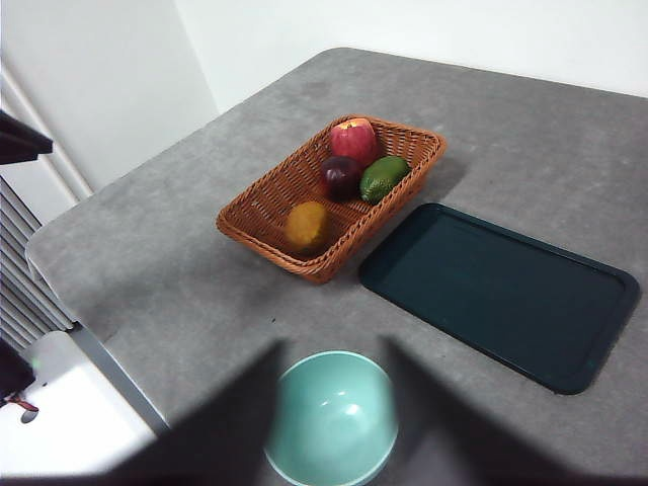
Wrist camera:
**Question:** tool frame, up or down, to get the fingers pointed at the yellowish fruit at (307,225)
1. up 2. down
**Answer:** 2

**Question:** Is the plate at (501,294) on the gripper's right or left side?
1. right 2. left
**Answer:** 1

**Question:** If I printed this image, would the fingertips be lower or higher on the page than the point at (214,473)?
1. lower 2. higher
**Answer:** 2

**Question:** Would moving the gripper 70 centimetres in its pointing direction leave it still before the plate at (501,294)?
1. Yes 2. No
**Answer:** 2

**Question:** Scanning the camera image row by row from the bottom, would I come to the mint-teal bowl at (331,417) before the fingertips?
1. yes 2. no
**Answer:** 1

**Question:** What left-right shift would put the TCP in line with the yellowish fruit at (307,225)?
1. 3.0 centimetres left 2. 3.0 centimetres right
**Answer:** 1

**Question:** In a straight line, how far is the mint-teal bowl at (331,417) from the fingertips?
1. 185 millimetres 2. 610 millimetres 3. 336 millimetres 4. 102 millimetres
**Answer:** 3

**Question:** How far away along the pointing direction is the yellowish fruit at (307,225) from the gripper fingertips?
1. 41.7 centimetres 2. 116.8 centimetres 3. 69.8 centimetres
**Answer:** 1

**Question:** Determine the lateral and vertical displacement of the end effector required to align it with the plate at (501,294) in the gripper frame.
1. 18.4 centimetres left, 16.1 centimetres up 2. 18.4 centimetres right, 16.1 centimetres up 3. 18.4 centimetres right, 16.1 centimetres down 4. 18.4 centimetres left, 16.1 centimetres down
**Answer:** 3

